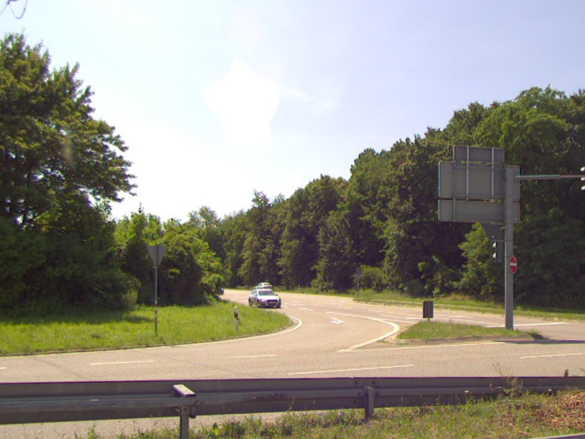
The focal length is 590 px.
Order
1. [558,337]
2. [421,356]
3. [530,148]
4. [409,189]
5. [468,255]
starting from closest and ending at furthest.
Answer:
[421,356], [558,337], [468,255], [530,148], [409,189]

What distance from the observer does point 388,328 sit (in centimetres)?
2216

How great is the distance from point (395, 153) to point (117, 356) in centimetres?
6657

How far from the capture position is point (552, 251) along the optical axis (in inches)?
1878

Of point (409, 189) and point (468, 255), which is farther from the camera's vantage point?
point (409, 189)

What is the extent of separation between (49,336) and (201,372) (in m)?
7.31

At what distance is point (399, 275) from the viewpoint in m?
71.5

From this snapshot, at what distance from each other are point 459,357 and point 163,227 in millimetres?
27126

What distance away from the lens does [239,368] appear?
10.6 meters

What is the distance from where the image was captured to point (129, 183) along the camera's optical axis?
30.7 metres

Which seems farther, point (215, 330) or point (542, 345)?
point (215, 330)

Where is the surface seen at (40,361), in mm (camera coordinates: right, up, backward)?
(-5072, -2760, -12019)

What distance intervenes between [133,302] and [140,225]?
5317mm

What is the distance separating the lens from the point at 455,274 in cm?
6113

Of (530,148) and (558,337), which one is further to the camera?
(530,148)

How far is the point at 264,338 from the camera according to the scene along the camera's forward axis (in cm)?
1863

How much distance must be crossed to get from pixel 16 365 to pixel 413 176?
57.3m

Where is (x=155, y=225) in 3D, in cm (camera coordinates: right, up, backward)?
(-825, -38, -3649)

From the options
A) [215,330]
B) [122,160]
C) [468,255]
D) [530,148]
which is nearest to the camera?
[215,330]

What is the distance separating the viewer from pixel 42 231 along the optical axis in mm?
27106

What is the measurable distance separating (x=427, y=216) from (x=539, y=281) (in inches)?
652

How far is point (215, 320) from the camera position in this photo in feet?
79.7

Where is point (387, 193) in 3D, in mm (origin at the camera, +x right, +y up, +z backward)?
(11770, 3063, -73432)
